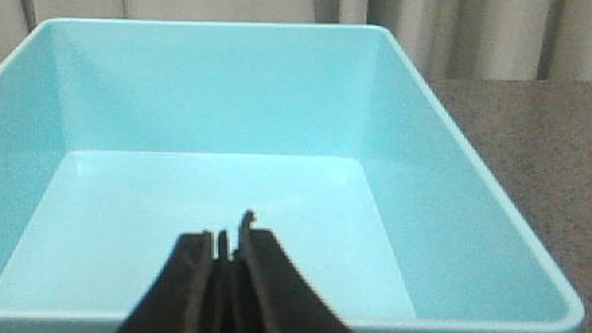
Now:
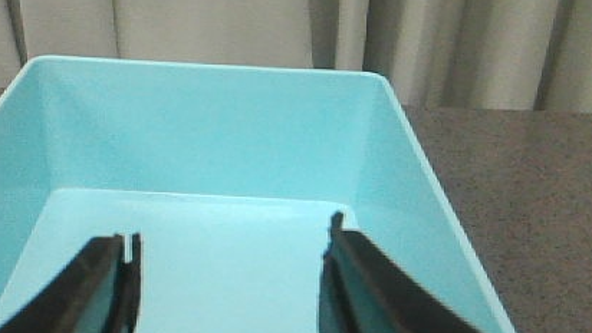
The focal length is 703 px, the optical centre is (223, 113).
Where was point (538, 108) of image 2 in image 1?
[541, 77]
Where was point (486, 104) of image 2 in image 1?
[489, 74]
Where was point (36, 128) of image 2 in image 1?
[50, 88]
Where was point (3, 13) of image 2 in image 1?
out of view
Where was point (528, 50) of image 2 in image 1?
[529, 21]
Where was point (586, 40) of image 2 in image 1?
[587, 11]
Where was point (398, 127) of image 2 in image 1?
[401, 66]
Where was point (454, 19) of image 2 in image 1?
out of view
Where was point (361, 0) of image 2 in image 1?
out of view
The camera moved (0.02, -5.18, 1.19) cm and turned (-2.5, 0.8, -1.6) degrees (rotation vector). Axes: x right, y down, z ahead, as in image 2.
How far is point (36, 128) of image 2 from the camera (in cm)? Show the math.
Match in image 1: (50, 88)
Lens distortion: small
With the camera's turn undone = (50, 88) rotated by (2.5, -0.8, 1.6) degrees = (40, 52)
Disparity in y = 52 - 128 = -76 px
Pixels from centre = 52 - 113 = -61 px
Depth = (focal length * move down - pixels from centre * move ahead) / disparity = (703 * (-5.18) - (-61) * 1.19) / (-76) = (-3641.54 - (-72.59)) / (-76) = -3568.95 / (-76) = 47.0 cm
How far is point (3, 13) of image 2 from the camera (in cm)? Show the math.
Match in image 1: out of view, so can't triangulate
Estimated depth ≈ 64.3 cm
